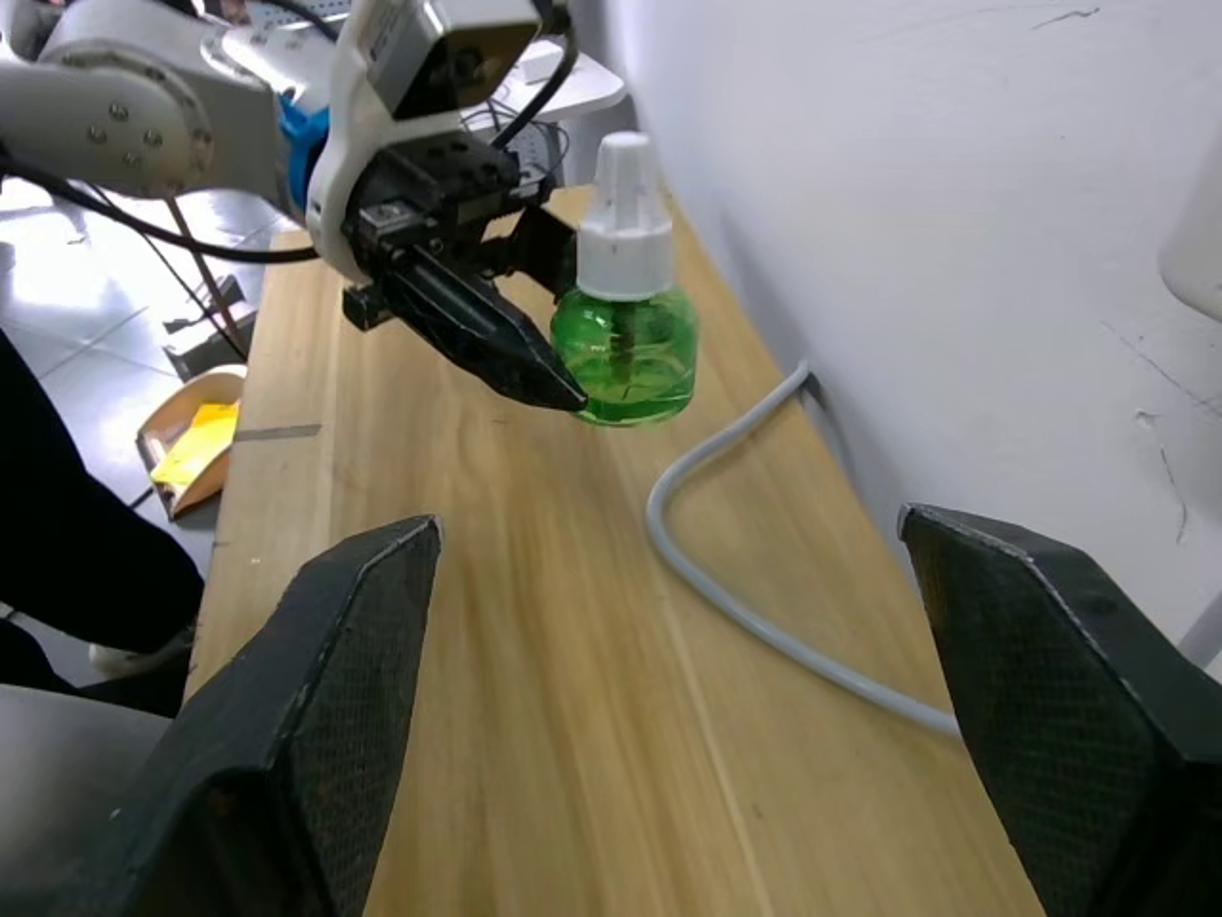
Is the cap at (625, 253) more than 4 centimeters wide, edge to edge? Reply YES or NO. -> NO
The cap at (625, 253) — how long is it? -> Roughly 4.3 centimeters.
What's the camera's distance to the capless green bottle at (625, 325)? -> Somewhere near 21.1 centimeters.
